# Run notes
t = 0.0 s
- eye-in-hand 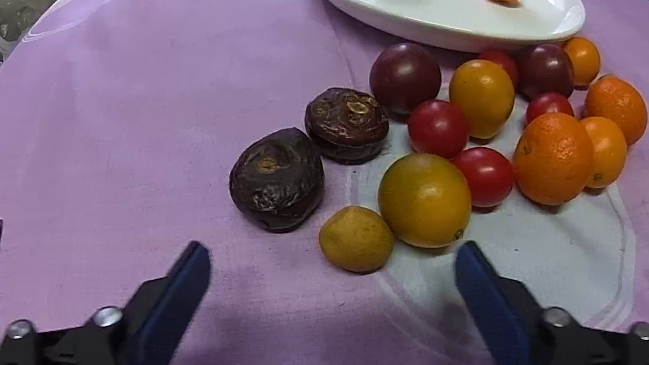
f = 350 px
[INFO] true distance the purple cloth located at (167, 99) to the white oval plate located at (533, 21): 30cm
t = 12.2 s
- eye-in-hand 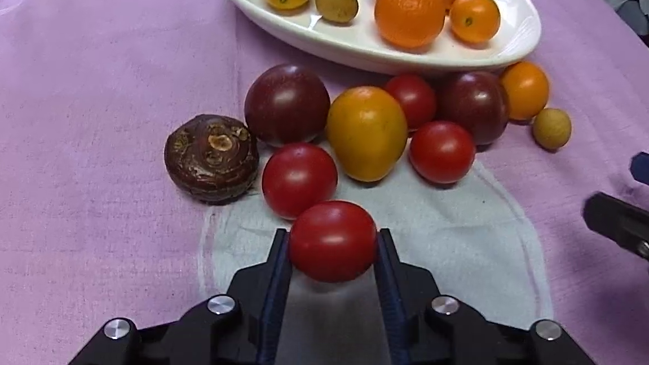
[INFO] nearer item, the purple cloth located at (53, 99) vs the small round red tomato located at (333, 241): the small round red tomato
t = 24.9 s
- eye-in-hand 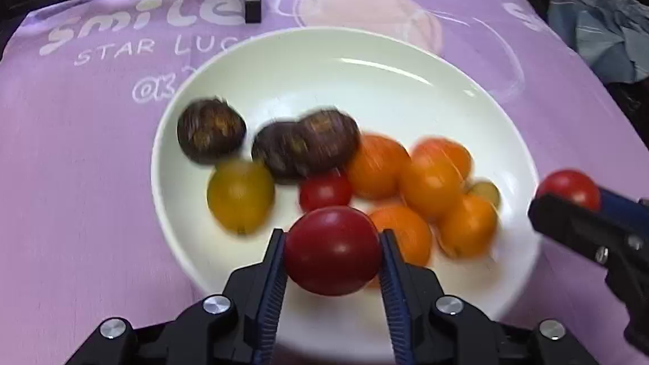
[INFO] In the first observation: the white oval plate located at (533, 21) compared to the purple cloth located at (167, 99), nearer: the purple cloth
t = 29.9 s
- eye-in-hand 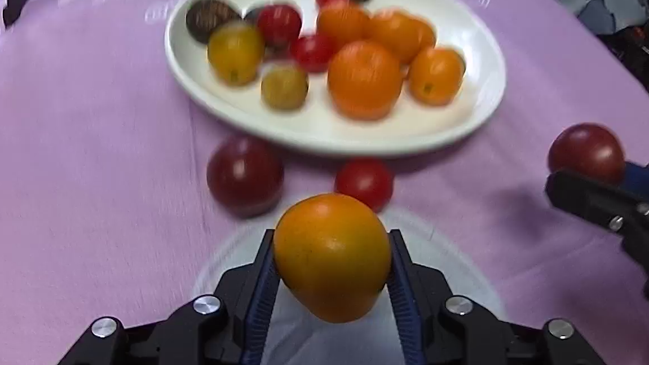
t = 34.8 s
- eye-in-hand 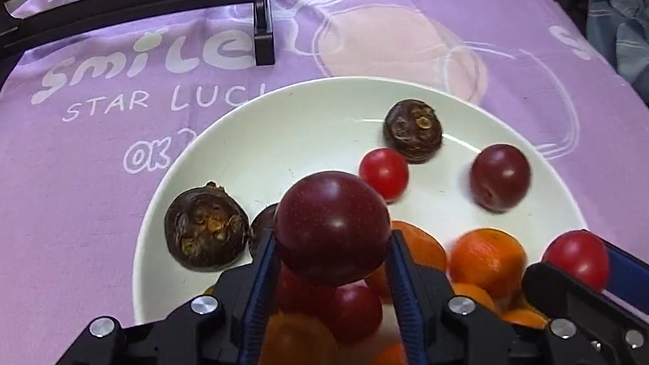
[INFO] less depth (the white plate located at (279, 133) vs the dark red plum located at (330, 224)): the dark red plum
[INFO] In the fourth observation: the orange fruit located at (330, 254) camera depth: 9cm
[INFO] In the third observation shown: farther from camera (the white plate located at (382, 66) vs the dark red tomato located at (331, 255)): the white plate
